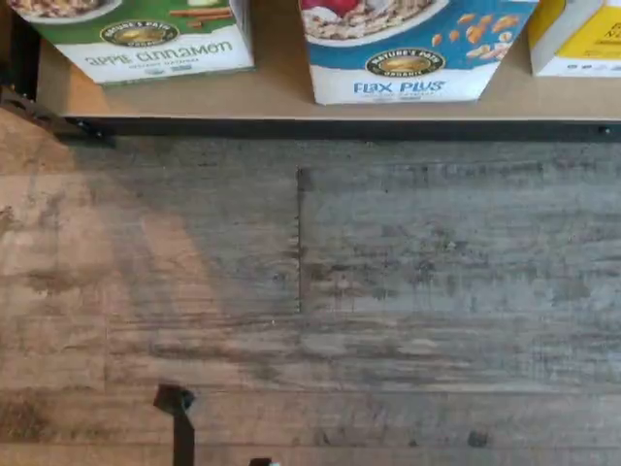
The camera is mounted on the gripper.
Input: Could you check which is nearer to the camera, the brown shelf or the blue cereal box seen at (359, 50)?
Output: I'd say the blue cereal box.
